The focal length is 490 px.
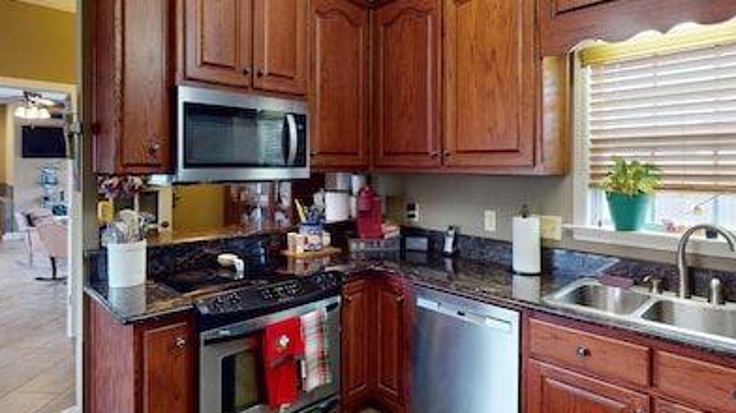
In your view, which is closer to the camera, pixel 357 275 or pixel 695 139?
pixel 695 139

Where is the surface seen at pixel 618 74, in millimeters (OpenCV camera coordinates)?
(1209, -639, 2436)

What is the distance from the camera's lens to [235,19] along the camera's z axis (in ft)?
7.58

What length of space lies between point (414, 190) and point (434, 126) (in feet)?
2.08

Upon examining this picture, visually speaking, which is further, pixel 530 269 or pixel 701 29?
pixel 530 269

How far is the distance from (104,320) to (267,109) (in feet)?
3.95

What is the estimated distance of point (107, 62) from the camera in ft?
6.60

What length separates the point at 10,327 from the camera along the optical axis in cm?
425

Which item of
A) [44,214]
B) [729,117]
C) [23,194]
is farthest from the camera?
[23,194]

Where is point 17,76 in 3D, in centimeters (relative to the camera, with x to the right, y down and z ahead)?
(-254, -94, 347)

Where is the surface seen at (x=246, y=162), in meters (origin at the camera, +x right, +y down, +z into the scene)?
(-0.58, -0.21, 2.33)

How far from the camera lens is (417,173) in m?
3.22

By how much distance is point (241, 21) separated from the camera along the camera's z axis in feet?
7.64

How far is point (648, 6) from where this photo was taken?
2.00 m

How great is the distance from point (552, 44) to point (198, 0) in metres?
1.61

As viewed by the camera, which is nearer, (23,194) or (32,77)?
(32,77)

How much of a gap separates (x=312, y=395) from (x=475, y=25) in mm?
2039

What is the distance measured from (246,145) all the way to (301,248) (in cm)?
78

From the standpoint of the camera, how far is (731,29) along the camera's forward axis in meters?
2.07

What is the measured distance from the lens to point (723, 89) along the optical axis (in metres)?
2.14

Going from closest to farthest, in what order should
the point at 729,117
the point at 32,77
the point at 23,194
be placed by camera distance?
the point at 729,117 < the point at 32,77 < the point at 23,194

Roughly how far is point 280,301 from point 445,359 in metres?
0.86

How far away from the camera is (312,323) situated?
2273 mm
